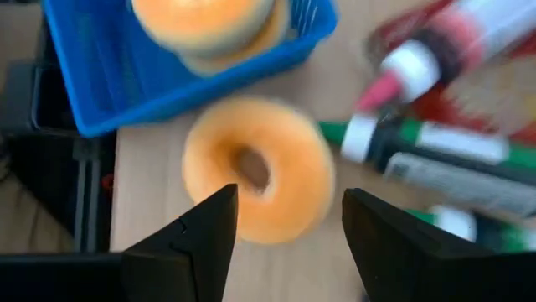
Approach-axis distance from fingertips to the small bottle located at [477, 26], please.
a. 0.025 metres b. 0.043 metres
b

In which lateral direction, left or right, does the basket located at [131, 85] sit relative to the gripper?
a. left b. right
a

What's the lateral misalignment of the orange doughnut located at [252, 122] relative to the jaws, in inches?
0.7 inches left

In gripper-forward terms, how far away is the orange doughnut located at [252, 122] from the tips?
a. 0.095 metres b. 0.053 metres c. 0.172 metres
b

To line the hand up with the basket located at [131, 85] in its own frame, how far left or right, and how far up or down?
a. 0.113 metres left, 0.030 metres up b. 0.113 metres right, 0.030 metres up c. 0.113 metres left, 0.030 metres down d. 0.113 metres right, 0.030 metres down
a

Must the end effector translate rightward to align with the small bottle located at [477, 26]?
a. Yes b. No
a

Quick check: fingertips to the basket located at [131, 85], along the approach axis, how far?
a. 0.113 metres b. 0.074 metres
a

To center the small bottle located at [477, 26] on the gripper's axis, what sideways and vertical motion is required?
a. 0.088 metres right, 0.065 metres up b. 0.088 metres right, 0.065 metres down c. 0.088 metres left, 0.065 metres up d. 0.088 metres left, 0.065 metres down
a

